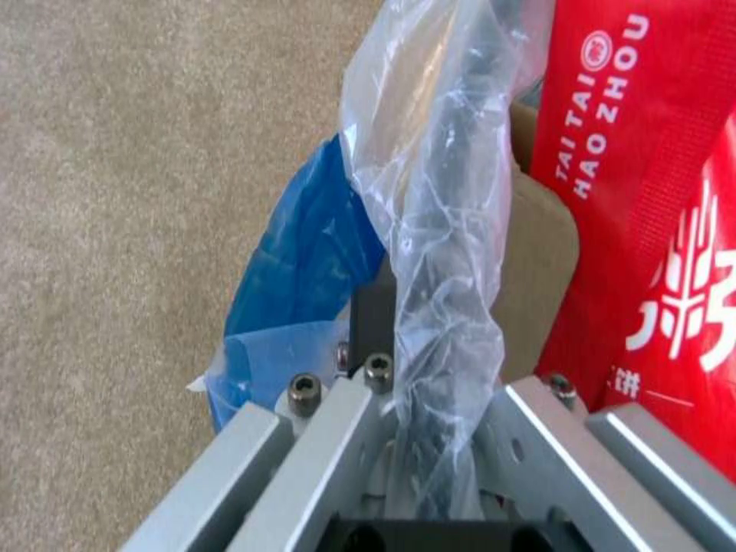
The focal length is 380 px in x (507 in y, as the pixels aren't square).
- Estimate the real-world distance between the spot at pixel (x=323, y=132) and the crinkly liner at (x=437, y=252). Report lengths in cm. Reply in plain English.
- 42 cm or so.
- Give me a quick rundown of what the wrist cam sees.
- The metal gripper fingers at the bottom are around a crinkled clear plastic wrapper. Behind it are a blue plastic piece, something tan, and shiny red packaging with white lettering on the right. The left side is mostly bare beige carpet-like surface.
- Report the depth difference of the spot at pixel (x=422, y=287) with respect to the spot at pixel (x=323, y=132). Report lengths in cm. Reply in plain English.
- About -39 cm.
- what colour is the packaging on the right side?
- It's red with white print.
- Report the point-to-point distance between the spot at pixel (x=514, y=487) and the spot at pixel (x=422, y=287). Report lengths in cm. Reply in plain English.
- Around 4 cm.
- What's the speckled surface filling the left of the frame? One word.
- Carpet
